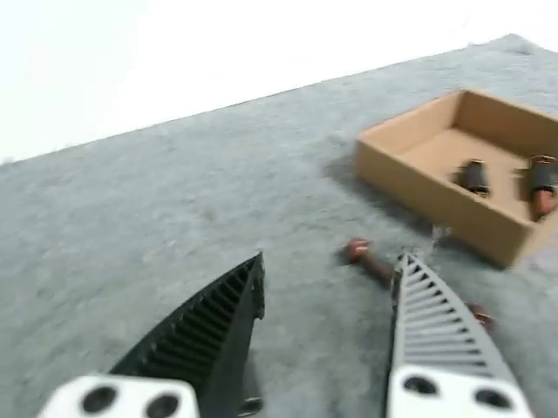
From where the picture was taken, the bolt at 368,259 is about 270 millimeters away.
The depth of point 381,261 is 270 millimeters.
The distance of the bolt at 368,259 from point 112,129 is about 304 millimeters.
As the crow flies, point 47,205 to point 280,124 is 236 millimeters.
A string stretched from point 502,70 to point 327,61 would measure 241 millimeters.
